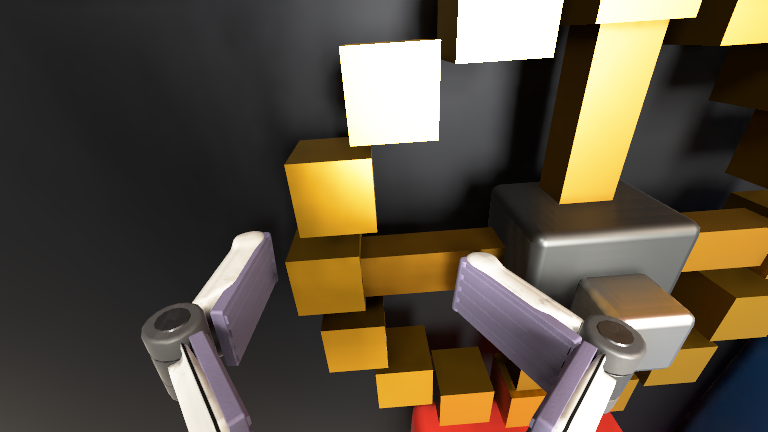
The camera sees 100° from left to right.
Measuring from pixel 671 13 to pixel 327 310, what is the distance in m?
0.147

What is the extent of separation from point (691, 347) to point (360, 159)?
18.8 centimetres

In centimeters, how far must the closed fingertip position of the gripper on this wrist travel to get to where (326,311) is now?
3.2

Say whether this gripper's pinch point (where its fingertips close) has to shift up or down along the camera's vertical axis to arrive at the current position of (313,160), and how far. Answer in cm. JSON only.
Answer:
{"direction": "up", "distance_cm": 3.7}

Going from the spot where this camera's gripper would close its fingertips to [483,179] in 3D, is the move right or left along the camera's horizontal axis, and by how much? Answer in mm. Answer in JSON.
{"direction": "right", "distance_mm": 51}

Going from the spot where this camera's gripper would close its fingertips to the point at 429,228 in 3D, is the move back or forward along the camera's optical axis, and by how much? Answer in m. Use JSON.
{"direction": "forward", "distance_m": 0.040}

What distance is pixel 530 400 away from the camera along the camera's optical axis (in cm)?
17.4

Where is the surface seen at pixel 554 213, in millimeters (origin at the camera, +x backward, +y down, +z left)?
(-115, -1, -60)

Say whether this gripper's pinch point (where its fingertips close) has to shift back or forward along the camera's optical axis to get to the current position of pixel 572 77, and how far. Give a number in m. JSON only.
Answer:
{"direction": "back", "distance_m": 0.028}

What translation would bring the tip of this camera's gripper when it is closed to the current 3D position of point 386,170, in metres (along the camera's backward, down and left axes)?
(-0.022, -0.041, -0.002)

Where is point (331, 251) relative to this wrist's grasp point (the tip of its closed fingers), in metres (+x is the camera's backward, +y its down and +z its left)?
(0.008, -0.005, 0.020)

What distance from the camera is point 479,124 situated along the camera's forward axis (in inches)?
5.86

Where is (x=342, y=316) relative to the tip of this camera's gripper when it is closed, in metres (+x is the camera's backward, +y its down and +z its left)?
(-0.013, 0.027, 0.018)

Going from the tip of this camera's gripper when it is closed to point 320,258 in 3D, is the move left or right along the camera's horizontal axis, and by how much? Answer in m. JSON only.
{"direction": "left", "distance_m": 0.023}

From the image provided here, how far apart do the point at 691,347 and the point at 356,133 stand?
0.194 meters

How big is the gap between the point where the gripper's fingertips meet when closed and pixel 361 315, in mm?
31

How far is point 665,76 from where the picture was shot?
0.468ft

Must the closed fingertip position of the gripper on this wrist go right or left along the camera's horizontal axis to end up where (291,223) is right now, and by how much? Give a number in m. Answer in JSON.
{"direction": "left", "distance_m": 0.048}

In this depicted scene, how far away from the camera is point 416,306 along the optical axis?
0.202 metres

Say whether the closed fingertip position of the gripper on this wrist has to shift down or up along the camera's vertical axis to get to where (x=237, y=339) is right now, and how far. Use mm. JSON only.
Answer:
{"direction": "down", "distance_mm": 20}
